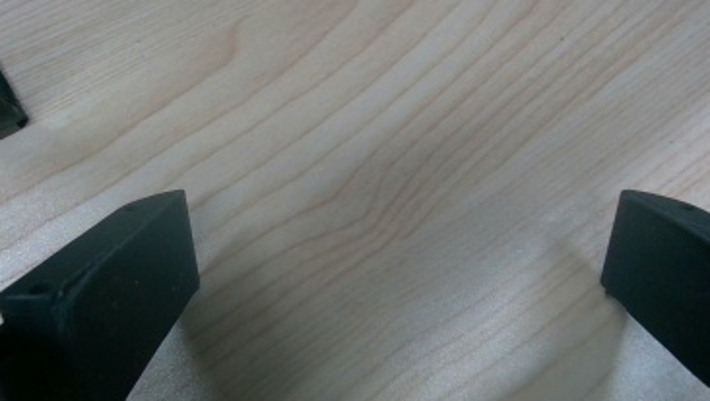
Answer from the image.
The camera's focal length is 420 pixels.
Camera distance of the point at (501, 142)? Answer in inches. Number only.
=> 6
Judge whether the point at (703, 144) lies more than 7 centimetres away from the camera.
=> yes
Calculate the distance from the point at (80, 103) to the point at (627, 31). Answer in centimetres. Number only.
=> 21
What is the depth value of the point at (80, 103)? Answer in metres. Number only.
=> 0.15
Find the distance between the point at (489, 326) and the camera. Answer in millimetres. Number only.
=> 120
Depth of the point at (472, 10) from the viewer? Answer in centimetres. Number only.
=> 17
